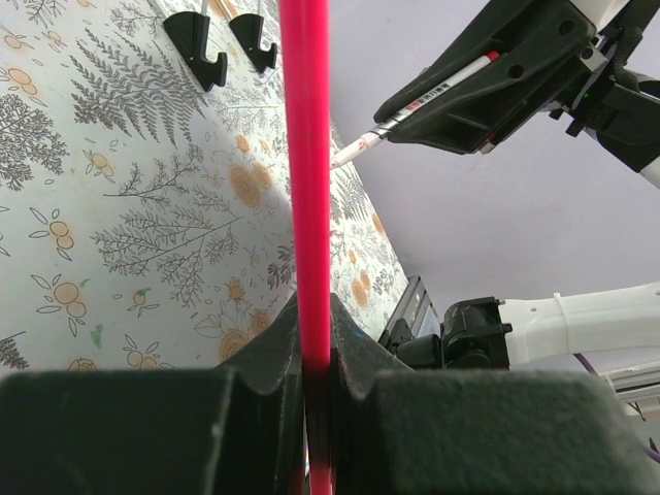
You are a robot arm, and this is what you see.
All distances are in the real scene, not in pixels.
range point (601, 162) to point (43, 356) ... 30.2 inches
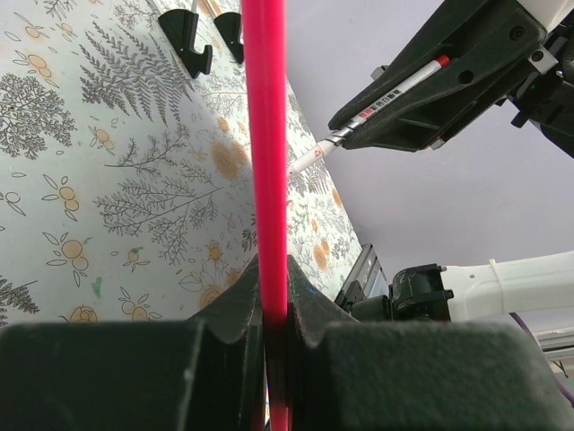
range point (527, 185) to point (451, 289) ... 14.4 inches
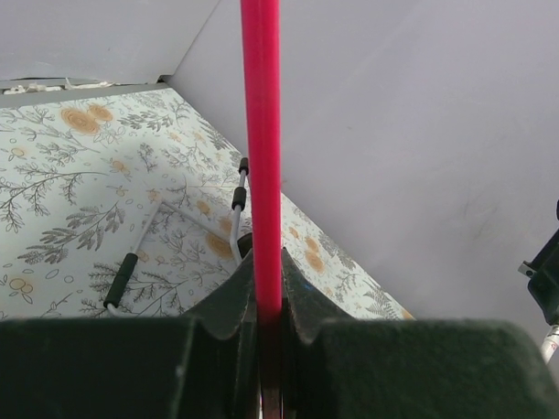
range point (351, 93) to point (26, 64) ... 17.8 inches
